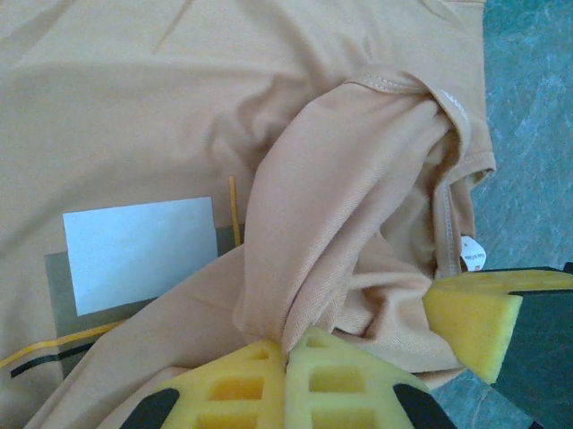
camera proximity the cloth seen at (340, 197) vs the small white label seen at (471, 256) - the cloth
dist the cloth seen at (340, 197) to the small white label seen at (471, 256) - 0.172m
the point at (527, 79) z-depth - 0.304m
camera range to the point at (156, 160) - 0.152m
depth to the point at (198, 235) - 0.164m
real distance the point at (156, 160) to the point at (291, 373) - 0.116m
